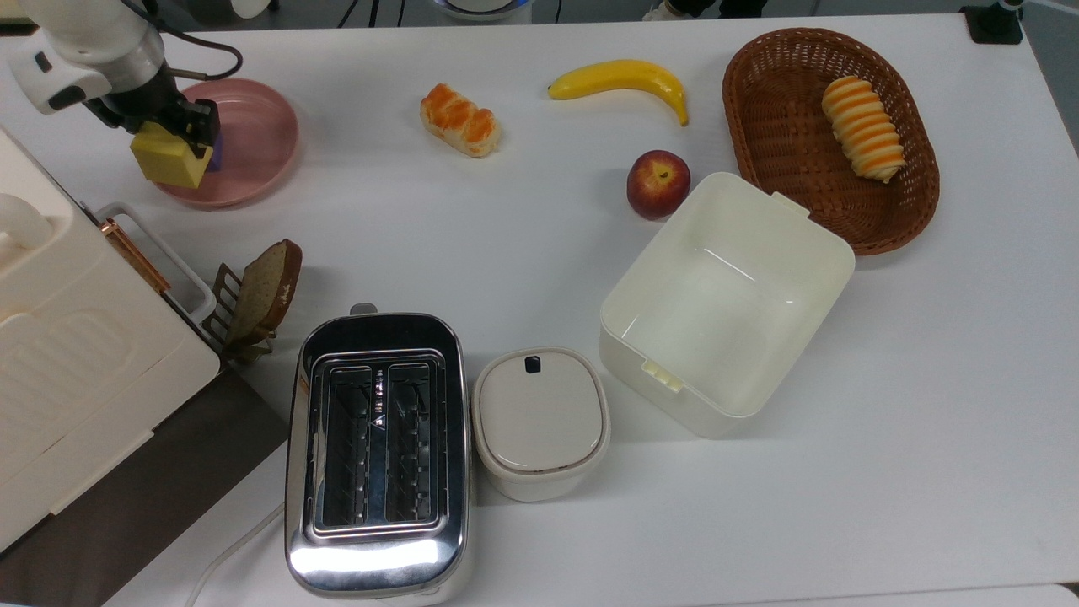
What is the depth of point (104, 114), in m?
0.818
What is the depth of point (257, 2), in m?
0.654
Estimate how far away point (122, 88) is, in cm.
70.7
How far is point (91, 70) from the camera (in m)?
0.674
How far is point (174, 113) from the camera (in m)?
0.793
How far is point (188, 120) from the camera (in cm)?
83.2
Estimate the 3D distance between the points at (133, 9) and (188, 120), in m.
0.180
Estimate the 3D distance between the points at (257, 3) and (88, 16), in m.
0.133
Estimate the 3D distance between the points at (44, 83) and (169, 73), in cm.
11.7
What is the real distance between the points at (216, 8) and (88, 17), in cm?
10.0
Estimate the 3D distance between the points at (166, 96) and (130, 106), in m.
0.036
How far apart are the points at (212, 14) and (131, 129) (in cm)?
27.5
